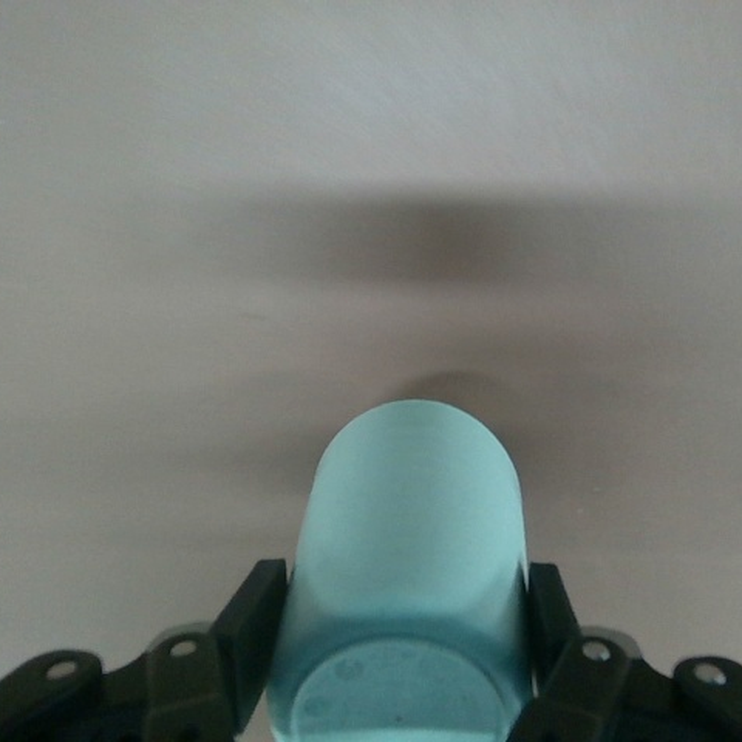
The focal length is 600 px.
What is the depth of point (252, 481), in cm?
24.9
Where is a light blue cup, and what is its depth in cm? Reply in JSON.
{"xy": [401, 648], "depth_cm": 11.1}
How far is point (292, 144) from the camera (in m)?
0.206
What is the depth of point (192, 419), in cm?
24.0
